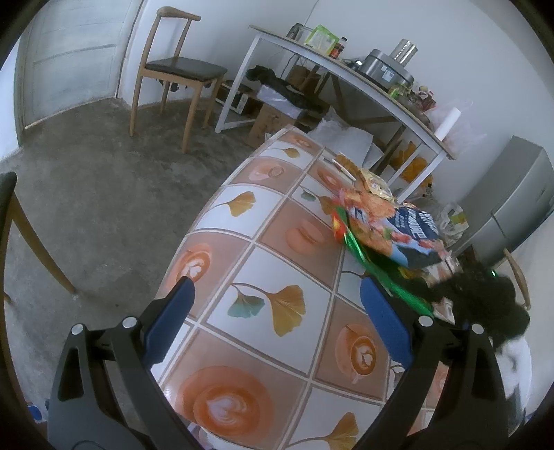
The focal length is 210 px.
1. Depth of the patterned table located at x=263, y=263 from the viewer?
197 mm.
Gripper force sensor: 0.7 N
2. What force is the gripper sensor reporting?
The gripper force sensor reports 0.7 N.
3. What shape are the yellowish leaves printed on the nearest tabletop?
Fan-shaped
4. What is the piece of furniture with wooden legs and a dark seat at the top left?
A chair
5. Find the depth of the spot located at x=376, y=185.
466 mm.
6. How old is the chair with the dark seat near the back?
The photo can't tell me how old that chair is.
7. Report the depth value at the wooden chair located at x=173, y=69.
686 mm.
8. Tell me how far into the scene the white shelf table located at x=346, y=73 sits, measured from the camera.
755 mm.
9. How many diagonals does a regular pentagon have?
A regular pentagon has five diagonals.
